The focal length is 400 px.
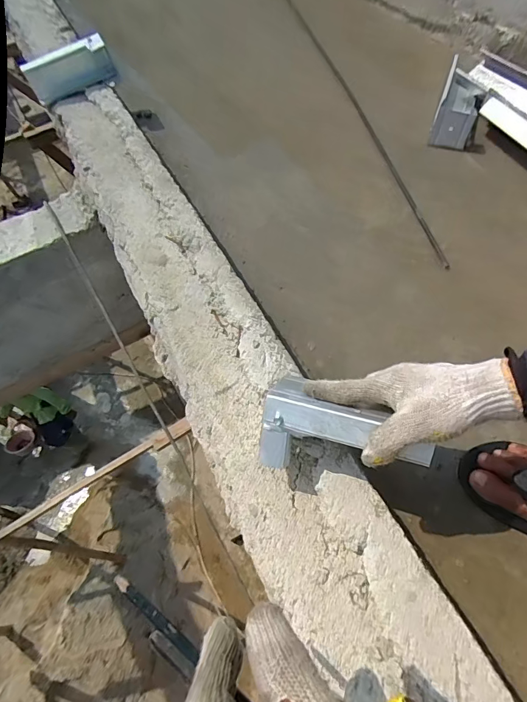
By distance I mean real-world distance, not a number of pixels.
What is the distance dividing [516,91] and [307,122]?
447mm

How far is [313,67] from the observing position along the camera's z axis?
3.475ft

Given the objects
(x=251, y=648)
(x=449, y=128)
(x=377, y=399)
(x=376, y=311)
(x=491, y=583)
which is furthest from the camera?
(x=449, y=128)

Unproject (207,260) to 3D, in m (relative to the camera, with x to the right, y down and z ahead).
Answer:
(-0.091, -0.147, 0.644)

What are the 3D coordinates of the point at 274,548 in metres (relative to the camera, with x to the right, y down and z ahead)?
(0.012, 0.221, 0.446)

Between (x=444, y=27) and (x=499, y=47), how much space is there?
18.2 centimetres

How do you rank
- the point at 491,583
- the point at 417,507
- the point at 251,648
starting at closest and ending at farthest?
the point at 251,648 < the point at 491,583 < the point at 417,507

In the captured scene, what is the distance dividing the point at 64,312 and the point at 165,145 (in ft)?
1.626

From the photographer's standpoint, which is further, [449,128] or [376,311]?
[449,128]

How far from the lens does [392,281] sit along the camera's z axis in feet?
2.268

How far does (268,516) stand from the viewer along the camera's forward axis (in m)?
0.462

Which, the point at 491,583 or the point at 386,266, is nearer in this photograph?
the point at 491,583

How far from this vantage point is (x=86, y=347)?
3.885 feet

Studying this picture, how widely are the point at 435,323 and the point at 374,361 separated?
0.128m

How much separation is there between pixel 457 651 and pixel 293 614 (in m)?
0.157

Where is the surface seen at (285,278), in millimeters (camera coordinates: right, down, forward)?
(39, -128, 707)

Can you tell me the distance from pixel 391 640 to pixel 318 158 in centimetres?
84.3

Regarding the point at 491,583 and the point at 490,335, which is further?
the point at 490,335

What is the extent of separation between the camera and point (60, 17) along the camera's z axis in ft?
3.925

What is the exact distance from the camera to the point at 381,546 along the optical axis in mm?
422

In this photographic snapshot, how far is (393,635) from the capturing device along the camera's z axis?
15.46 inches

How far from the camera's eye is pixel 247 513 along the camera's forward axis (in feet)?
1.538

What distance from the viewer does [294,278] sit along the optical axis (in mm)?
706
